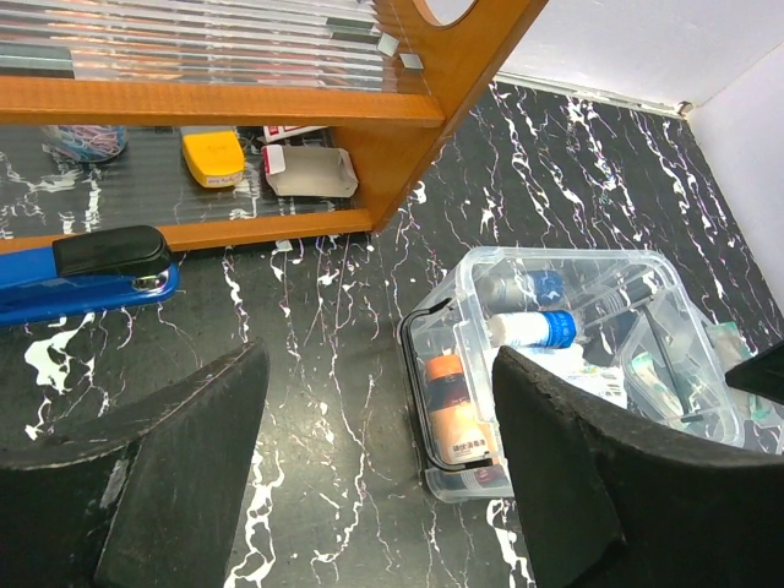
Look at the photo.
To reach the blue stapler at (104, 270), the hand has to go left.
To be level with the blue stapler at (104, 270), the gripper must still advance 5 in.
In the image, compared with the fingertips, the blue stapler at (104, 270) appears higher.
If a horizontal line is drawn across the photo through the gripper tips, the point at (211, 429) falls below it.
